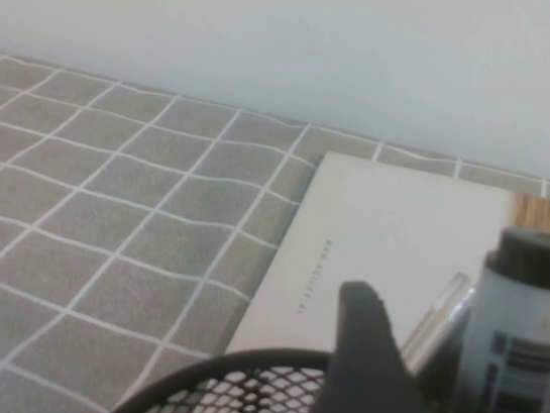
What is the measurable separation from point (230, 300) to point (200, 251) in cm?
3.6

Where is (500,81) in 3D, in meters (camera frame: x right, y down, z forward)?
(0.129, -0.072, 0.360)

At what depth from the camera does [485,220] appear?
0.34m

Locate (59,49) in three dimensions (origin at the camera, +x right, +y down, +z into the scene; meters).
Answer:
(-0.164, -0.119, 0.461)

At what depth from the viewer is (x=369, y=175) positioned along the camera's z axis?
1.209ft

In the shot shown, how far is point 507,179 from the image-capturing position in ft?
1.23

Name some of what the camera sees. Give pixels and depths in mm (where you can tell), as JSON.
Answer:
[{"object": "clear pen", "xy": [435, 321]}, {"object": "black cap", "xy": [537, 260], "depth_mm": 96}]

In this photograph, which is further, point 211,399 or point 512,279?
point 211,399

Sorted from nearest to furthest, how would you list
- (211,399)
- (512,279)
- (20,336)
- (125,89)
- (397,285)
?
(512,279) → (211,399) → (20,336) → (397,285) → (125,89)

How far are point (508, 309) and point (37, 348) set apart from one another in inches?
8.19

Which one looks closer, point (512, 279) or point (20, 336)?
point (512, 279)

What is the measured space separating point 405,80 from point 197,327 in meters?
0.21

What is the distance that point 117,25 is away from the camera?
0.43 metres

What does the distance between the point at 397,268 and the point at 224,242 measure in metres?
0.09

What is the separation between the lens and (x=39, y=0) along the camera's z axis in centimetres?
43.9

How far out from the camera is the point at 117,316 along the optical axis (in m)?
0.27

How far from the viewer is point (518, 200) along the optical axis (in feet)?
1.16

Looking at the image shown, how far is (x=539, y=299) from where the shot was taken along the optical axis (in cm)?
9.4
